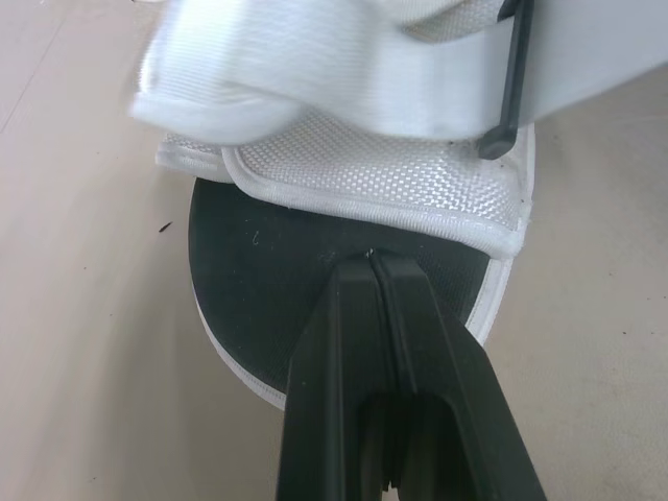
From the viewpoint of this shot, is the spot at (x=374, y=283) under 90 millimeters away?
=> yes
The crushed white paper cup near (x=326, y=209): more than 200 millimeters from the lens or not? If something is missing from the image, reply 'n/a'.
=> n/a
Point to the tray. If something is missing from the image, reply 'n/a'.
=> n/a
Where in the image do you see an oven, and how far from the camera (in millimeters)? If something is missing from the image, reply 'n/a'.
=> n/a
